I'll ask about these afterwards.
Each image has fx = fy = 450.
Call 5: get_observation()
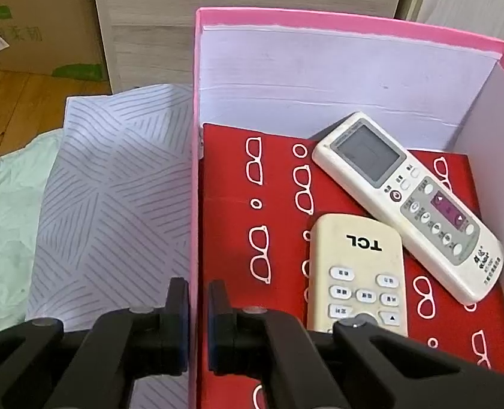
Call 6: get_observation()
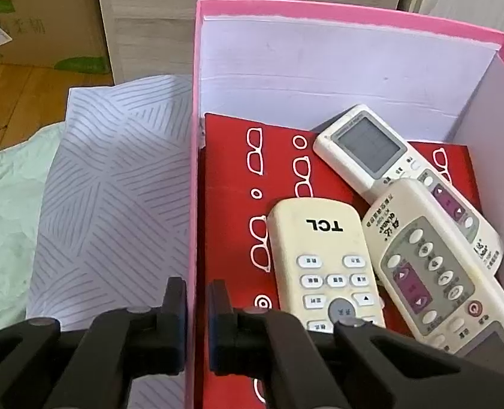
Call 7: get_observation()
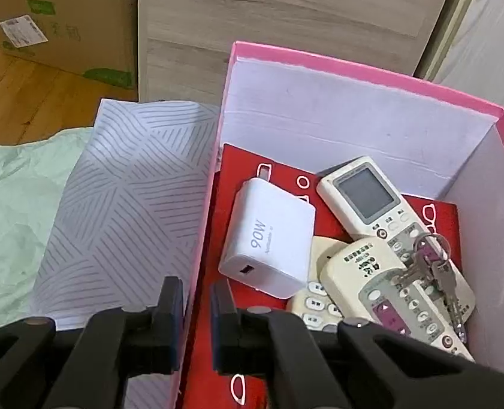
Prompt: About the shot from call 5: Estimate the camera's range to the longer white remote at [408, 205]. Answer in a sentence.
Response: The longer white remote at [408, 205] lies at roughly 26.1 cm from the camera.

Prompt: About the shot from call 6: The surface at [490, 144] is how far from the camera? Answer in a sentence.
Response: The camera's distance to the surface at [490, 144] comes out to 27.8 cm.

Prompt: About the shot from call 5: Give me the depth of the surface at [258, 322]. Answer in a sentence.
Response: The surface at [258, 322] sits 9.9 cm from the camera.

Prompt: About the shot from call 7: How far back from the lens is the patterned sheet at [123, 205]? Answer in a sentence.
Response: The patterned sheet at [123, 205] sits 30.5 cm from the camera.

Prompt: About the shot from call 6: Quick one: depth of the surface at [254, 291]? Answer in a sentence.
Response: The surface at [254, 291] is at a depth of 22.2 cm.

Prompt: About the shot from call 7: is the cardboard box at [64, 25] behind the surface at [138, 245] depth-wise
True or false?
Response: true

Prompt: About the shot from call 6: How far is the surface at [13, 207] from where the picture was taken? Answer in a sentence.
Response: The surface at [13, 207] is at a depth of 62.1 cm.

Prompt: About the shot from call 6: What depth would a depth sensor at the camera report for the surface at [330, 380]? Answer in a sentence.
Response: The camera sees the surface at [330, 380] at a depth of 7.2 cm.

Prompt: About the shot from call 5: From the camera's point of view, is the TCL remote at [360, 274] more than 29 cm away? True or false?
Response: false

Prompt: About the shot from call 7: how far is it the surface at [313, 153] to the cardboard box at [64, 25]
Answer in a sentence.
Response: The cardboard box at [64, 25] lies at a distance from the surface at [313, 153] of about 67.1 cm.

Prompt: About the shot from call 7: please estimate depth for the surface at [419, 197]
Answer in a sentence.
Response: The camera's distance to the surface at [419, 197] comes out to 33.9 cm.

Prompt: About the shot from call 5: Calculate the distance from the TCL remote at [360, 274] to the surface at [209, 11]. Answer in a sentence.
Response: Measured in 3D, the distance from the TCL remote at [360, 274] to the surface at [209, 11] is 16.2 cm.

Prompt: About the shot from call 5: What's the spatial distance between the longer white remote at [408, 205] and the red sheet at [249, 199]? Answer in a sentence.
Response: The estimated distance from the red sheet at [249, 199] to the longer white remote at [408, 205] is 9.7 cm.

